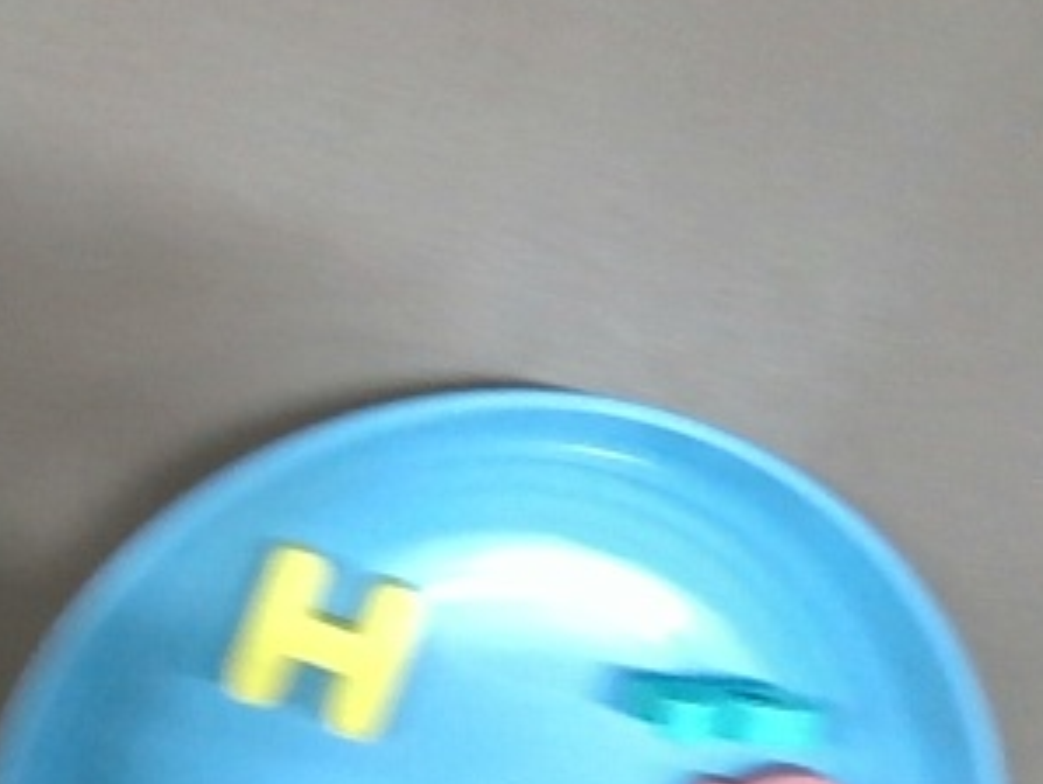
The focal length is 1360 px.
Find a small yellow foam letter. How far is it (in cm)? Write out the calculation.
Pixel: (288, 631)
Opposite edges: (245, 614), (407, 671)
Size in pixels = √((407 − 245)² + (671 − 614)²) = 172 px
Real size ≈ 3.2 cm
Depth = focal length × real size ÷ size in pixels = 1360 × 3.2 ÷ 172 = 25.3 cm
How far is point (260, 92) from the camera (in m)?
0.25
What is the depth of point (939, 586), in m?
0.28
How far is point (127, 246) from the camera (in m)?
0.25
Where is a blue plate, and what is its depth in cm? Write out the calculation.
Pixel: (474, 642)
Opposite edges: (13, 708), (1001, 782)
Size in pixels = √((1001 − 13)² + (782 − 708)²) = 991 px
Real size ≈ 19.0 cm
Depth = focal length × real size ÷ size in pixels = 1360 × 19.0 ÷ 991 = 26.1 cm
